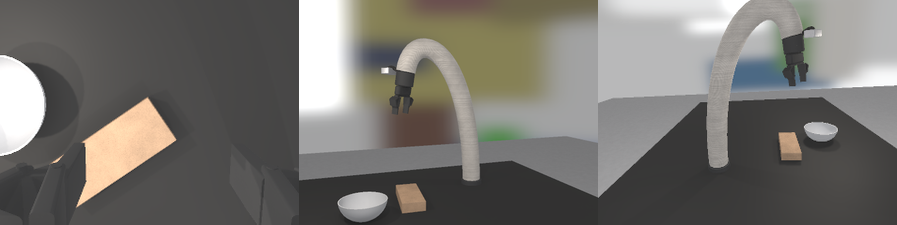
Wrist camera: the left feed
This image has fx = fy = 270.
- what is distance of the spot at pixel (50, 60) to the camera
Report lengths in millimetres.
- 471 millimetres
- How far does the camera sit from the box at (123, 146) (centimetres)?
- 45.1 centimetres
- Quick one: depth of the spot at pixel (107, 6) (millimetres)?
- 461 millimetres
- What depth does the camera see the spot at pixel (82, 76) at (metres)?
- 0.474 metres
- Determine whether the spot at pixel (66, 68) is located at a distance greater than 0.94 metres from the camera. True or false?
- false
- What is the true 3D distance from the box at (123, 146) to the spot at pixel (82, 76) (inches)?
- 5.6 inches
